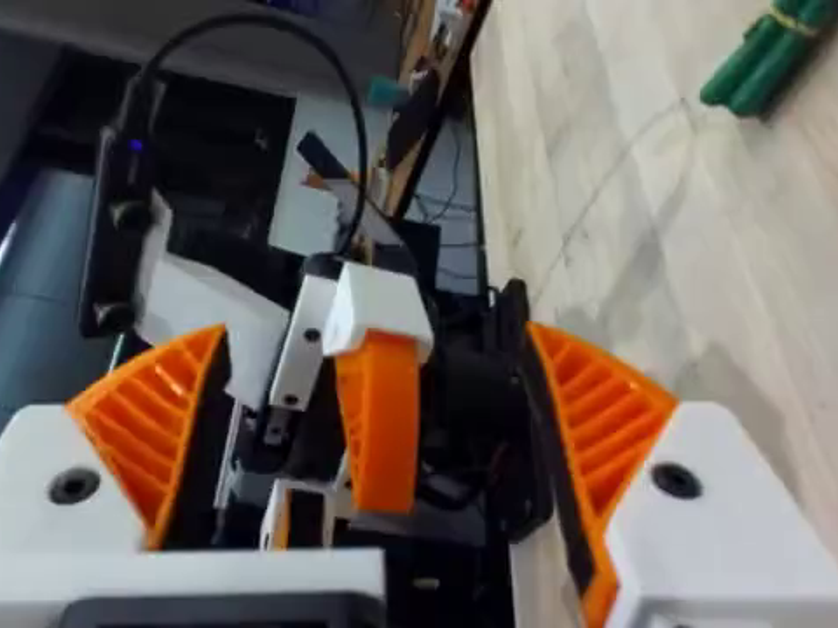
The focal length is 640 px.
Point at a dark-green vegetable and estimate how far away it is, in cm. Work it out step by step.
Location: (770, 51)
Opposite edges: (745, 31), (797, 72)
Size in pixels = √((797 - 745)² + (72 - 31)²) = 66 px
Real size ≈ 2.8 cm
Depth = focal length × real size / size in pixels = 640 × 2.8 / 66 = 27.2 cm
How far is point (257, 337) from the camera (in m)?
0.331
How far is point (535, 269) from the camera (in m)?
0.502
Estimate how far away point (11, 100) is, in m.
2.622
